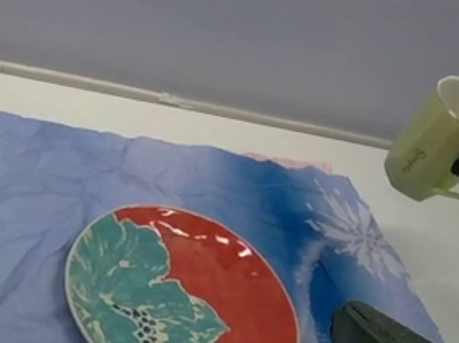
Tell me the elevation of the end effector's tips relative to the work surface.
28.9 centimeters
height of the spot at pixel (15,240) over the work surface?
0.0 centimeters
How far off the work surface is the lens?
39.8 centimeters
